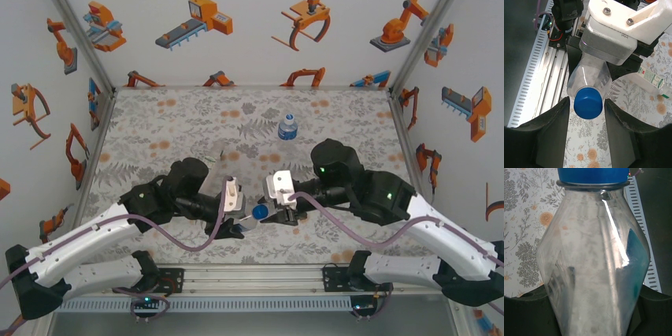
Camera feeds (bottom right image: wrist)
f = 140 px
Q: How much distance lies between the spot at (523, 250) and the spot at (507, 201), point to point? Answer in meters. Reply in plain English.
A: Roughly 0.160 metres in a straight line.
Q: What depth does the camera see the spot at (531, 212) at? Answer in meters. Reply in plain English.
A: Somewhere near 0.398 metres.
Q: Q: distance between the spot at (531, 212) and the spot at (525, 246)? Answer in meters. Reply in plain English.
A: I get 0.101 metres.
Q: Tell me how far into the scene the spot at (507, 201) sits, measured from the camera. Answer in meters. Reply in plain English.
A: Approximately 0.408 metres.
